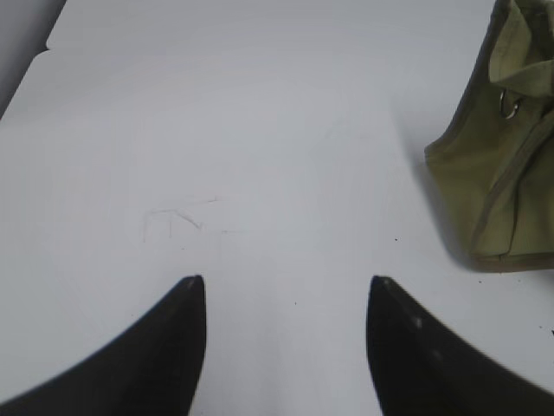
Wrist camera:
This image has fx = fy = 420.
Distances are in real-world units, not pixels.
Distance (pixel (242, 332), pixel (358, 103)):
0.18 metres
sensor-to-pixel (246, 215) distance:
0.23 metres
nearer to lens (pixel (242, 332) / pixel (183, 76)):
pixel (242, 332)
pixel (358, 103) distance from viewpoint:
0.30 metres
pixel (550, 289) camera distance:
0.20 metres
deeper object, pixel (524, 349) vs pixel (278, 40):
pixel (278, 40)
